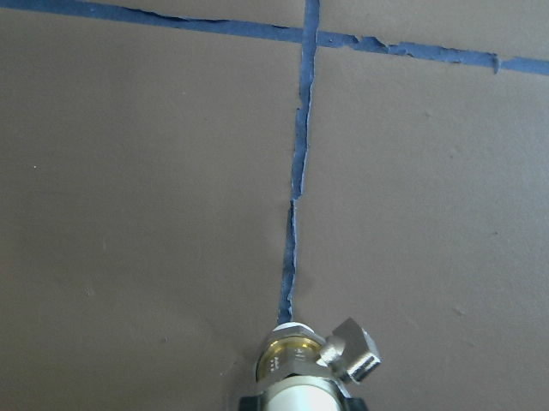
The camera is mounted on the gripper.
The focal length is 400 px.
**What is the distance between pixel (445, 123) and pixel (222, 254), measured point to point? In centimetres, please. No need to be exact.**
About 17 cm

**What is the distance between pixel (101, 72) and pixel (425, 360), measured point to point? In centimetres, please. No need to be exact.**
About 27 cm

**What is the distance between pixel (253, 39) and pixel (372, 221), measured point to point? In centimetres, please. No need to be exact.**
About 14 cm

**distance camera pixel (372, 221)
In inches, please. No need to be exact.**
About 10 in

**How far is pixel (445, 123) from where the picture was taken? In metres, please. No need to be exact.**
About 0.26 m

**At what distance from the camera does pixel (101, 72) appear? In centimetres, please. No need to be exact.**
About 24 cm

